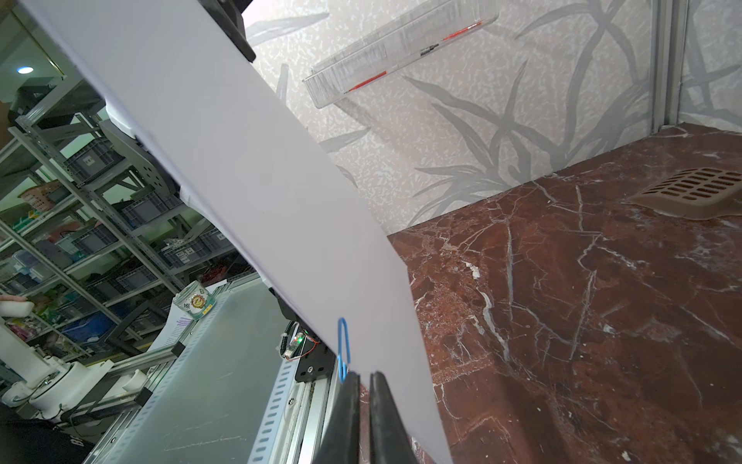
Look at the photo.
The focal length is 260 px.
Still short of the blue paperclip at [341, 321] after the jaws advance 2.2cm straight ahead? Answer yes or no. yes
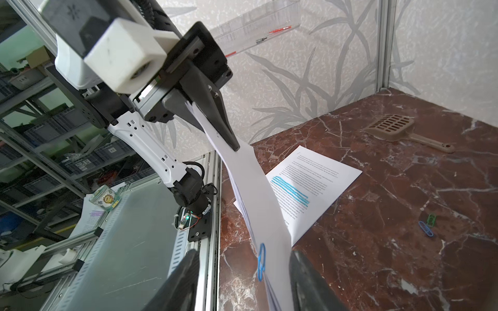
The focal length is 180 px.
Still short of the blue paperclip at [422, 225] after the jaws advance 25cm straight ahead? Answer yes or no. no
